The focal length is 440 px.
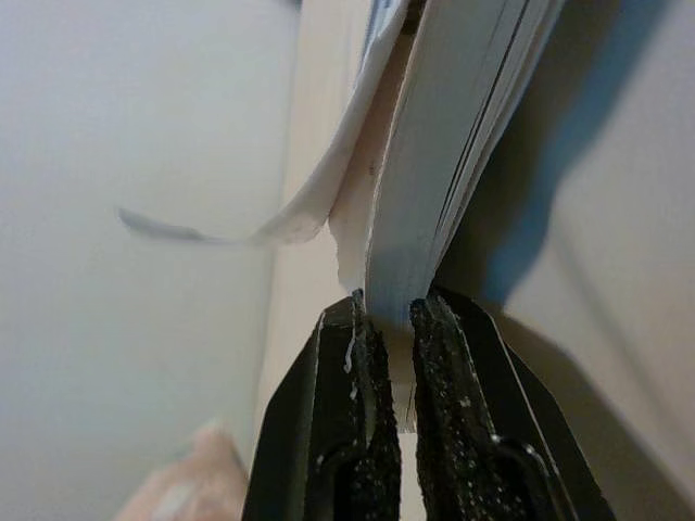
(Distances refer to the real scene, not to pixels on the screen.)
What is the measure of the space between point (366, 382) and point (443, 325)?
18 millimetres

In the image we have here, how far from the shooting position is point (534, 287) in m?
0.087

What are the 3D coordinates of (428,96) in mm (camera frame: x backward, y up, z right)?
(-70, 26, 12)

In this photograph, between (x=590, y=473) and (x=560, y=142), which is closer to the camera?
(x=590, y=473)

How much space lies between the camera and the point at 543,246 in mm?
84

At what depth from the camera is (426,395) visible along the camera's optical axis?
0.069m

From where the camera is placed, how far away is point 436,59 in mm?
68

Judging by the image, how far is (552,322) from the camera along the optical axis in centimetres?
8.3

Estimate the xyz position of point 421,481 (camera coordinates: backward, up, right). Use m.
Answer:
(-0.068, -0.034, 0.011)

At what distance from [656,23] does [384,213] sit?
4.9 centimetres

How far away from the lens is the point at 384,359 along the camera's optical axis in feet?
0.256

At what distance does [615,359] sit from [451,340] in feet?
0.088

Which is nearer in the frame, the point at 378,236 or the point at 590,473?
the point at 590,473

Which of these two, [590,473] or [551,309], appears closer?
[590,473]

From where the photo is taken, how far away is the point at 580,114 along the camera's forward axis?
0.075 metres

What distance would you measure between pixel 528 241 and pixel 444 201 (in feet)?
0.071

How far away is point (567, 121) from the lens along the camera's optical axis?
0.254 feet

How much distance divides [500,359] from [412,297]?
0.022 m

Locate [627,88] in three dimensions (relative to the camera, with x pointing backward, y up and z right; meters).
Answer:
(-0.068, 0.027, 0.043)

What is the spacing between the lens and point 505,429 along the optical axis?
61mm
